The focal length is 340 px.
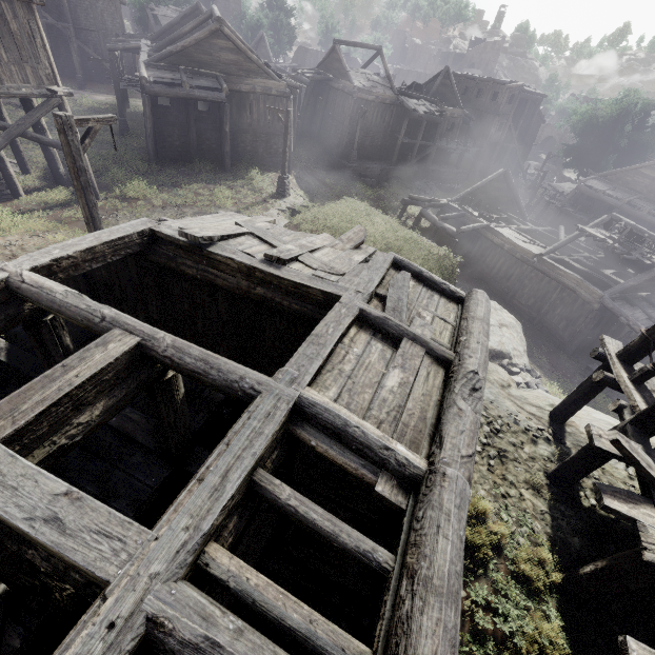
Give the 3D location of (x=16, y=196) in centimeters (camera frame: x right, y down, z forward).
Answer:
(-1443, -608, 1582)

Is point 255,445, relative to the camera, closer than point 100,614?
No

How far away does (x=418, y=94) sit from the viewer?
3484 cm

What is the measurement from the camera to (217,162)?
24657 mm

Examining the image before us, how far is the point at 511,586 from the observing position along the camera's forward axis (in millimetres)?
6008

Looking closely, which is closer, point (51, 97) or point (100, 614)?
point (100, 614)

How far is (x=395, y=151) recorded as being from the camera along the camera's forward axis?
34.1 meters

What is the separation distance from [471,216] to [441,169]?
15.6 metres

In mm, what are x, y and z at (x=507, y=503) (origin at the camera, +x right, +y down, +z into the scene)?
(3866, 3795, 7188)

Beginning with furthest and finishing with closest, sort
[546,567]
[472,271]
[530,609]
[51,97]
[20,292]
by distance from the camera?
[472,271] → [51,97] → [546,567] → [530,609] → [20,292]

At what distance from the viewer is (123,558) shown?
2571 mm

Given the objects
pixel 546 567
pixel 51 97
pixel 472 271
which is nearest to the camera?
pixel 546 567

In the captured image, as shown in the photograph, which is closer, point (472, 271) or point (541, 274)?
point (541, 274)

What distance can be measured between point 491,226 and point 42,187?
27.0m

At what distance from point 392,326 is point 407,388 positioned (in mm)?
1126

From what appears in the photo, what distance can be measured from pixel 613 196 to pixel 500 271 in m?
18.4

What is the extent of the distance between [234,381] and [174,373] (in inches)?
61.4

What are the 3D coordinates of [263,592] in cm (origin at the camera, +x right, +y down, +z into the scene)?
(-53, 221, 280)

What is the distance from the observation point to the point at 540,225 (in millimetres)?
29716

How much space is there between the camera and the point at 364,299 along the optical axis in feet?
19.2

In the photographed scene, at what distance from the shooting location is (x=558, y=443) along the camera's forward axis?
29.0ft

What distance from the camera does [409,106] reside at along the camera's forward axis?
31886 millimetres

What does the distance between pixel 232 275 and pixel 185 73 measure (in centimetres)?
2229
